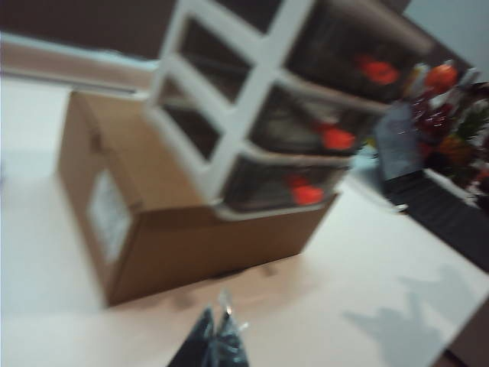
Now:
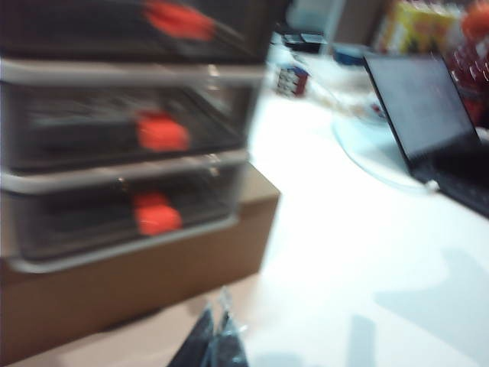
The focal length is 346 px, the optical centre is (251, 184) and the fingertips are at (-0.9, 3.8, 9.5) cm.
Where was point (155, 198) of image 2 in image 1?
[304, 181]
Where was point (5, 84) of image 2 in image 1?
[276, 88]
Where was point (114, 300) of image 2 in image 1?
[229, 254]
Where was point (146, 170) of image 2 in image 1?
[314, 161]
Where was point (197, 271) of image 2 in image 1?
[276, 243]
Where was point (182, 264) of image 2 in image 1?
[273, 236]
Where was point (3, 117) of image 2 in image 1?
[259, 107]
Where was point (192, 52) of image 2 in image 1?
[366, 90]
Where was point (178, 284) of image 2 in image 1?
[261, 252]
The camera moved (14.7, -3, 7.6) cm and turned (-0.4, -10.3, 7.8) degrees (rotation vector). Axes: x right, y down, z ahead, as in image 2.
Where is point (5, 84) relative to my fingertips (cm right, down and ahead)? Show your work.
Same point in image 1: (276, 88)
Lens distortion: small
Without the rotation = (276, 88) rotated by (0.4, 10.3, -7.8) degrees = (326, 76)
Shift in x = 326 - 5 = 321 px
Pixels from centre = 326 - 251 = 75 px
Depth = (focal length · move right - pixels from centre · move ahead) / shift = (346 · 14.7 - 75 · 7.6) / 321 = (5086.2 - 570) / 321 = 4516.2 / 321 = 14.1 cm
Right of the camera = (x - centre x) · depth / focal length = (5 - 251) · 14.1 / 346 = -10.0 cm
Down from the camera = (y - centre y) · depth / focal length = (84 - 184) · 14.1 / 346 = -4.1 cm
From the fingertips = (right, down, depth) - fingertips = (-10.0, -4.1, 14.1) - (-0.9, 3.8, 9.5) = (-9.1, -7.9, 4.6) cm
If I closed now, would that point be between the fingertips? no
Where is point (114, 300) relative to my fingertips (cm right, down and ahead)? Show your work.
Same point in image 1: (229, 254)
Lens distortion: small
Without the rotation = (229, 254) rotated by (0.4, 10.3, -7.8) degrees = (301, 250)
Shift in x = 301 - 114 = 187 px
Pixels from centre = 301 - 251 = 50 px
Depth = (focal length · move right - pixels from centre · move ahead) / shift = (346 · 14.7 - 50 · 7.6) / 187 = (5086.2 - 380) / 187 = 4706.2 / 187 = 25.2 cm
Right of the camera = (x - centre x) · depth / focal length = (114 - 251) · 25.2 / 346 = -10.0 cm
Down from the camera = (y - centre y) · depth / focal length = (300 - 184) · 25.2 / 346 = 8.4 cm
From the fingertips = (right, down, depth) - fingertips = (-10.0, 8.4, 25.2) - (-0.9, 3.8, 9.5) = (-9.1, 4.6, 15.7) cm
If I closed now, would that point be between the fingertips? no
